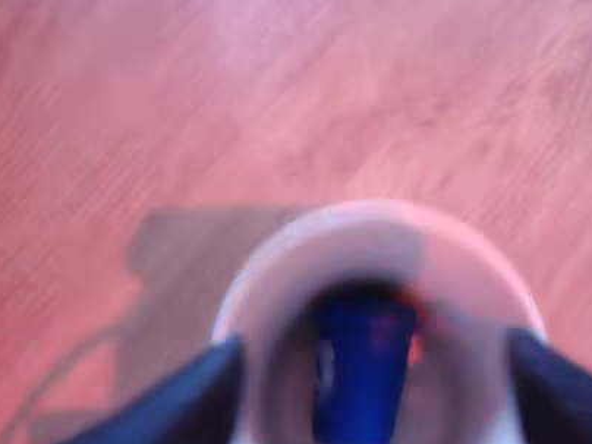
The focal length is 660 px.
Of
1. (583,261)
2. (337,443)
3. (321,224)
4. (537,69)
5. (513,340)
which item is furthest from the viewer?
(537,69)

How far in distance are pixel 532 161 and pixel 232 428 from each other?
180mm

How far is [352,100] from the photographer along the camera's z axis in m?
0.267

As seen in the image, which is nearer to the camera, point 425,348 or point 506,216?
point 425,348

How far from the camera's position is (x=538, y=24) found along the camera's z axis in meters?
0.279

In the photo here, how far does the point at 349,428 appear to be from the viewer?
0.206 metres

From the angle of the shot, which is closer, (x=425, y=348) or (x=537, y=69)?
(x=425, y=348)

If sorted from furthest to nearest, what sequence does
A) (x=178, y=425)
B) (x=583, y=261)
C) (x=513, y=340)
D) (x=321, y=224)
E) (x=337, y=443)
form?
(x=583, y=261), (x=337, y=443), (x=321, y=224), (x=513, y=340), (x=178, y=425)

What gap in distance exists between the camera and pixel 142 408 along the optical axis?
0.340 ft

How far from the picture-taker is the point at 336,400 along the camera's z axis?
20.7 cm

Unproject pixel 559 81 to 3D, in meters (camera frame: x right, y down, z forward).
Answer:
(0.109, -0.059, 0.269)

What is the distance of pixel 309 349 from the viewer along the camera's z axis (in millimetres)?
228

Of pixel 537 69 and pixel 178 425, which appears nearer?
pixel 178 425

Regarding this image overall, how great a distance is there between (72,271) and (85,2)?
0.118m

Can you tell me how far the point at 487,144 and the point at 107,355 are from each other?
16.1 centimetres

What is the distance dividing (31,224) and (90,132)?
0.136ft

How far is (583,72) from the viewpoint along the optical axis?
0.271m

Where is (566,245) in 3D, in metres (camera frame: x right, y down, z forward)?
(0.101, 0.009, 0.244)

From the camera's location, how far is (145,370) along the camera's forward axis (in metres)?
0.231

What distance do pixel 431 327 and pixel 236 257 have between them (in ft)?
0.247

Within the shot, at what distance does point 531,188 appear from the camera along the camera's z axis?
0.829ft

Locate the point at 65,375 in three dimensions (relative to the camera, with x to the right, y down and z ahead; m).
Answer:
(-0.076, 0.051, 0.230)

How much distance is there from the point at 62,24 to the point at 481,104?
175 mm
